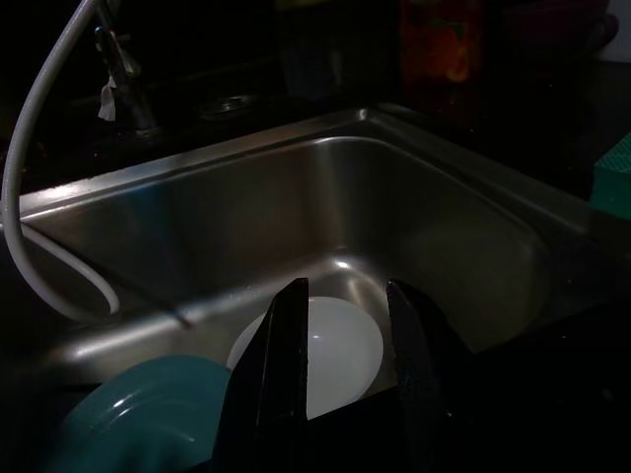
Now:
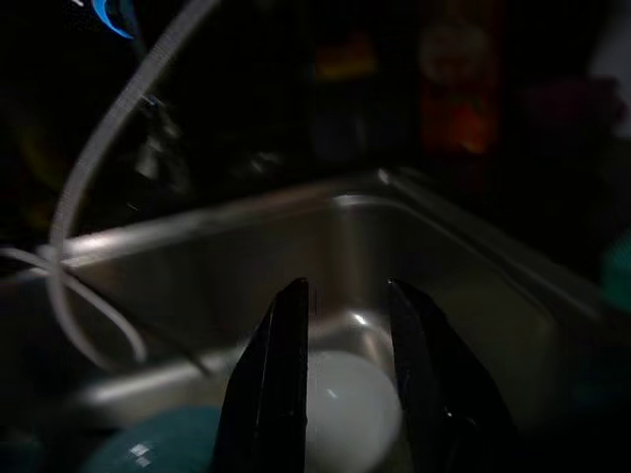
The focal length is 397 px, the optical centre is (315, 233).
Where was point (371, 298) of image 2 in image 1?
[354, 242]
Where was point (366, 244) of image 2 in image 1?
[346, 186]
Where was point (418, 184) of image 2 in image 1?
[399, 118]
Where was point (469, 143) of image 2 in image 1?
[451, 73]
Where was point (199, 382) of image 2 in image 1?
[180, 333]
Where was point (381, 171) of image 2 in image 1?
[360, 109]
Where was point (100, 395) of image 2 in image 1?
[75, 352]
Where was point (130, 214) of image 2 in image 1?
[93, 162]
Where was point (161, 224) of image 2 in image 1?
[127, 171]
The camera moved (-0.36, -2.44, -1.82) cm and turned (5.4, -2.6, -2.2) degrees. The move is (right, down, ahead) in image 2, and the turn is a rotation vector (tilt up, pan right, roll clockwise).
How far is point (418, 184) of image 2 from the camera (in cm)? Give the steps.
Same point in image 1: (399, 118)
Lens distortion: small
Without the rotation = (399, 118) rotated by (-5.4, 2.6, 2.2) degrees = (420, 160)
Parallax in y = 160 - 184 = -24 px
Pixels from centre = 160 - 233 = -73 px
Depth = (focal length * move down - pixels from centre * move ahead) / parallax = (397 * (-2.44) - (-73) * (-1.82)) / (-24) = (-968.68 - 132.86) / (-24) = -1101.54 / (-24) = 45.9 cm
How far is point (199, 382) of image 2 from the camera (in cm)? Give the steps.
Same point in image 1: (180, 333)
Lens distortion: small
Without the rotation = (180, 333) rotated by (-5.4, 2.6, 2.2) degrees = (192, 367)
Parallax in y = 367 - 382 = -15 px
Pixels from centre = 367 - 233 = 134 px
Depth = (focal length * move down - pixels from centre * move ahead) / parallax = (397 * (-2.44) - 134 * (-1.82)) / (-15) = (-968.68 - (-243.88)) / (-15) = -724.8 / (-15) = 48.3 cm
